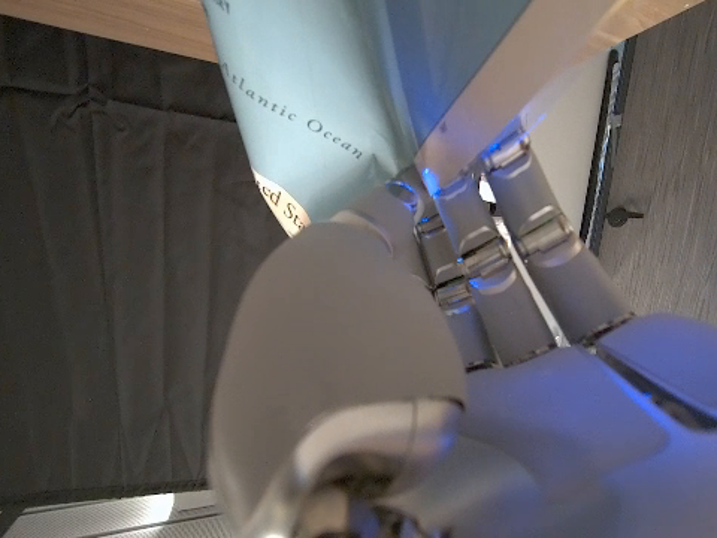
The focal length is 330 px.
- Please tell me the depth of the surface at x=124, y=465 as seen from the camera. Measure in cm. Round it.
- 78 cm
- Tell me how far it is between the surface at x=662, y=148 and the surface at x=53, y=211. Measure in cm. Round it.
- 195 cm
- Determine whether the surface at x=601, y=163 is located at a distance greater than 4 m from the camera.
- Nope
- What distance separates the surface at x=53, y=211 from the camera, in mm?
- 657 mm
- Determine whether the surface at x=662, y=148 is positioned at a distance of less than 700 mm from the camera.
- Nope
